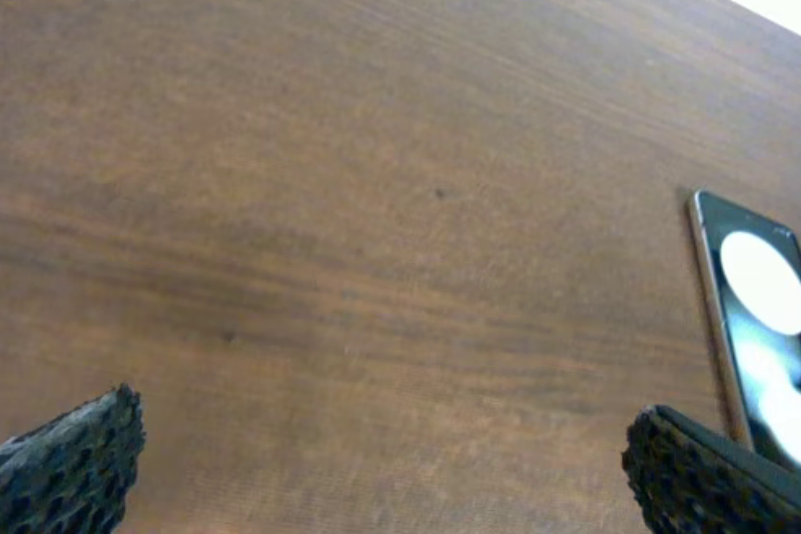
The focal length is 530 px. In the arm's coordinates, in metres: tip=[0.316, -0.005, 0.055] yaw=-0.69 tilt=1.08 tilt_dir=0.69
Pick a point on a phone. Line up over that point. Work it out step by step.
Phone: pixel (790, 409)
Spot straight below the gripper: (311, 487)
Error right in the image ≈ 0.205 m
Error up in the image ≈ 0.042 m
Image right, in the arm's axes = (cos(yaw), sin(yaw)) = (cos(-0.69), sin(-0.69)) = (0.771, -0.637)
Image up, in the arm's axes = (-sin(yaw), cos(yaw)) = (0.637, 0.771)
Move = error right * image right + error up * image up = 0.205 * (0.771, -0.637) + 0.042 * (0.637, 0.771) = (0.185, -0.098) m
Target = tip + move = (0.316, -0.005) + (0.185, -0.098) = (0.501, -0.103) m
Length of the move = sqrt(0.185^2 + (-0.098)^2) = 0.209 m
Lined up before moving (within 0.02 m)? 0.209 >= 0.02, so no
